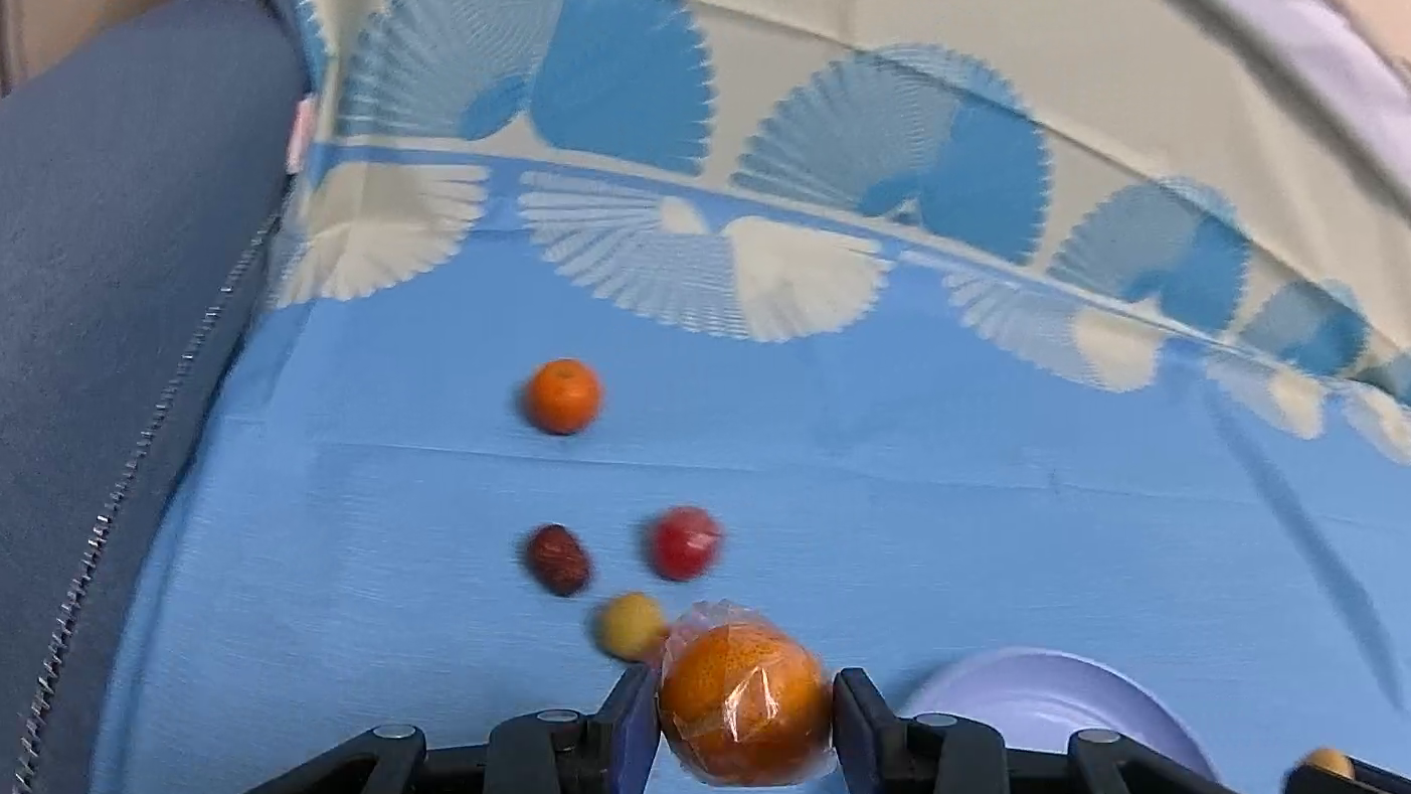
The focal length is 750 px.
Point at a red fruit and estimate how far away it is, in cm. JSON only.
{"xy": [685, 543], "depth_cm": 32.8}
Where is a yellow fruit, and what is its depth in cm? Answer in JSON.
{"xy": [631, 625], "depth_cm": 29.4}
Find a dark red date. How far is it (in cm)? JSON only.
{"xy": [557, 557], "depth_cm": 30.7}
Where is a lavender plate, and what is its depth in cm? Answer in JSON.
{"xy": [1055, 695], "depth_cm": 33.0}
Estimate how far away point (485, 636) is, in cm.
29.0
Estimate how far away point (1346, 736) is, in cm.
37.2
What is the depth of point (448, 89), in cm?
42.1
